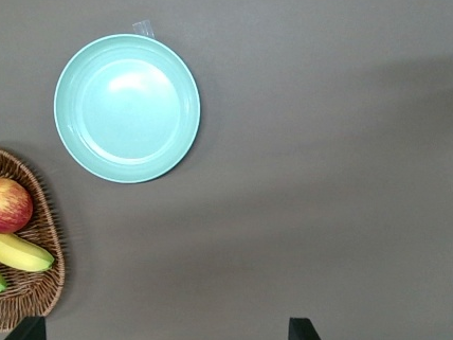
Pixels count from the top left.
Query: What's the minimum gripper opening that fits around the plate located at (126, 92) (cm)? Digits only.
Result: 19.7
